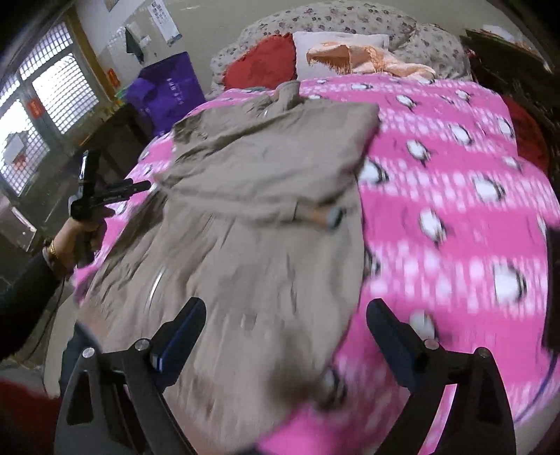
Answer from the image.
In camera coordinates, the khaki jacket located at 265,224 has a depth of 27.4 cm.
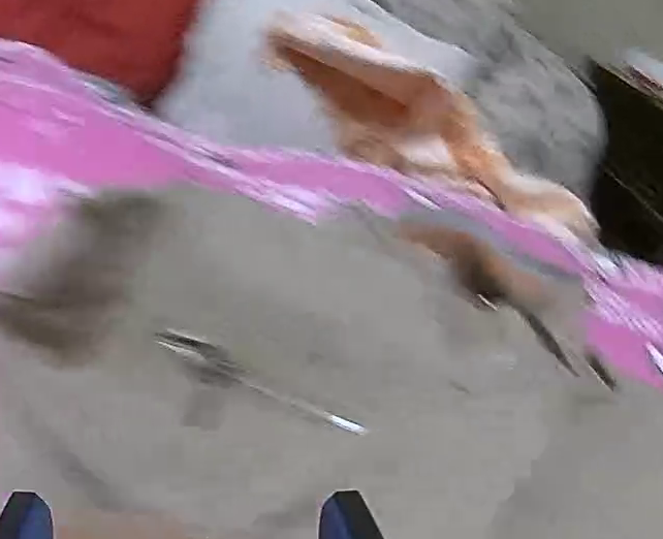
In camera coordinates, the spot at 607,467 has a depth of 31.6 cm.
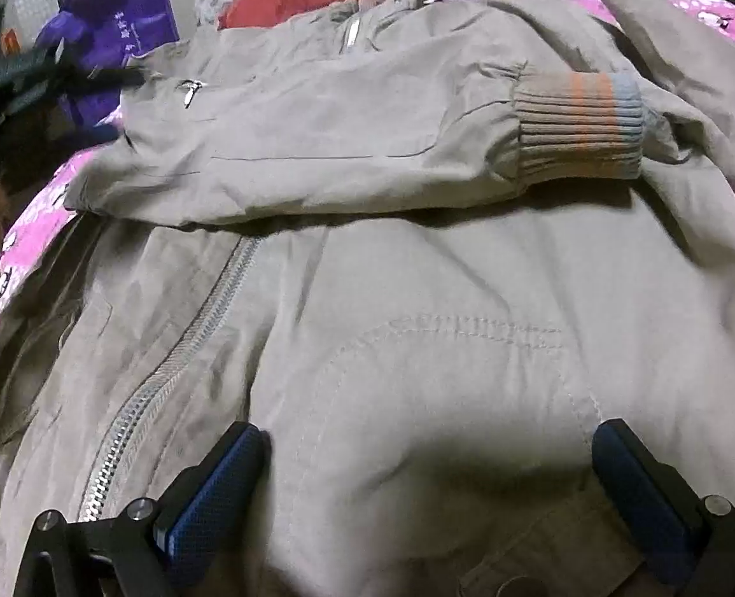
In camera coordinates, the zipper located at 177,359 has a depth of 13.1 cm.
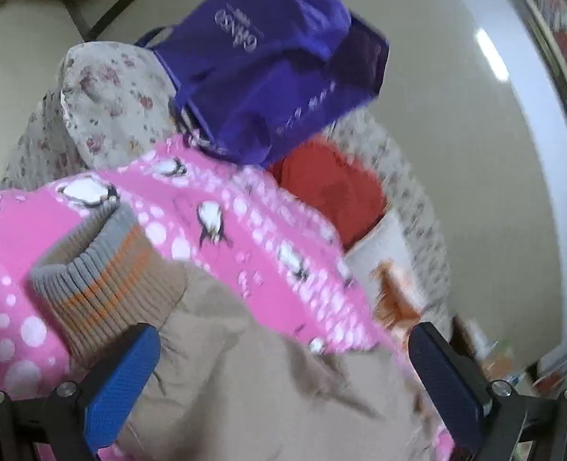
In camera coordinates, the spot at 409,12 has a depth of 90.9 cm.
